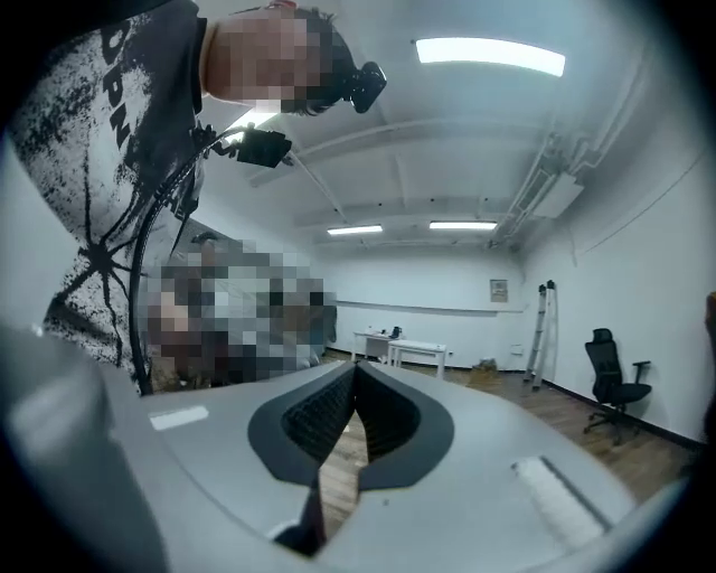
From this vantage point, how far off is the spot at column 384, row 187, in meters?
It's 2.882m away.

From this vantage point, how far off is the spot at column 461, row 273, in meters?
It's 3.899m away.

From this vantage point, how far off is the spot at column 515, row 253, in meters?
It's 3.471m away.

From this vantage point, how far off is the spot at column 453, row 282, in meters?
It's 3.910m away.

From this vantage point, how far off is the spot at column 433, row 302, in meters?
It's 3.950m away.

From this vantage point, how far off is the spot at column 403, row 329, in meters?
It's 3.993m away.

